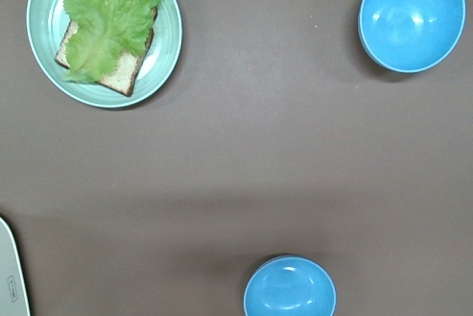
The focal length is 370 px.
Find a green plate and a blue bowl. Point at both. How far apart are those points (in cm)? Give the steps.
Green plate: pixel (47, 18), depth ≈ 48.2 cm
Blue bowl: pixel (412, 11), depth ≈ 49.8 cm
Gap across the image ≈ 48.4 cm
Depth gap = 49.8 - 48.2 = 1.6 cm
Total distance = √(gap across the image² + depth gap²) = √(48.4² + 1.6²) = 48.4 cm
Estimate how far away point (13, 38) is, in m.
0.499
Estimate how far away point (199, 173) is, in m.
0.544
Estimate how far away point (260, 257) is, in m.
0.574
